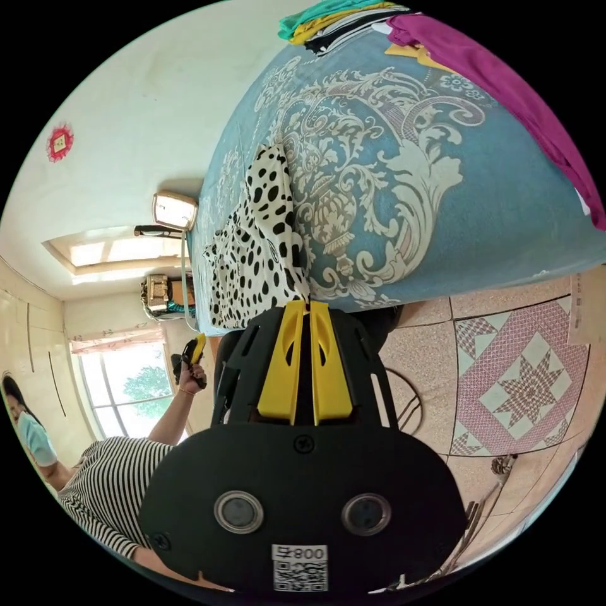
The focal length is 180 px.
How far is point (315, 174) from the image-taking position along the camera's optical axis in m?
0.274

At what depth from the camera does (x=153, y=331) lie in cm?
340.1

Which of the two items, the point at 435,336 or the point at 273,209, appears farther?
the point at 435,336

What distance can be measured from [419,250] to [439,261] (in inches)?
1.05

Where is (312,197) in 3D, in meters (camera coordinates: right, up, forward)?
(0.014, 0.204, 0.288)

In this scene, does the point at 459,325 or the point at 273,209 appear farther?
the point at 459,325

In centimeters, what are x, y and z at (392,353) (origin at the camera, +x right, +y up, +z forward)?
(52.2, -26.6, 96.4)

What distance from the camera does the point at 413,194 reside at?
0.155 meters

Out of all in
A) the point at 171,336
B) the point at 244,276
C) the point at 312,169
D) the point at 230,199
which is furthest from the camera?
the point at 171,336

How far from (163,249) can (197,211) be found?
160.2 centimetres

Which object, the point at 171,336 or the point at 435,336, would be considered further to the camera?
the point at 171,336

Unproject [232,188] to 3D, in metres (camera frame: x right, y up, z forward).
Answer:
(-0.329, 0.547, 0.654)

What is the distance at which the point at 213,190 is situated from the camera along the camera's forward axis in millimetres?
941

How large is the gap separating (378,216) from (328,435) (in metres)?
0.236

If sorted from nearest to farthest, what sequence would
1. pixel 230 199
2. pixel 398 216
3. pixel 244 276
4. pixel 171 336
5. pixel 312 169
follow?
pixel 398 216
pixel 312 169
pixel 244 276
pixel 230 199
pixel 171 336

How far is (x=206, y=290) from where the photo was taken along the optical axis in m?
1.199

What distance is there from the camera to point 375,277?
0.233 metres

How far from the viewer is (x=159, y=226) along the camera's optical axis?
5.359 feet

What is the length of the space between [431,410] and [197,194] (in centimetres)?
259.4

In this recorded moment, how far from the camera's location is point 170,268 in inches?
114.01

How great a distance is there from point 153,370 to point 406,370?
519.3 cm

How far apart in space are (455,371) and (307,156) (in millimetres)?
1037

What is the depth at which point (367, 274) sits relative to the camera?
23.6 centimetres
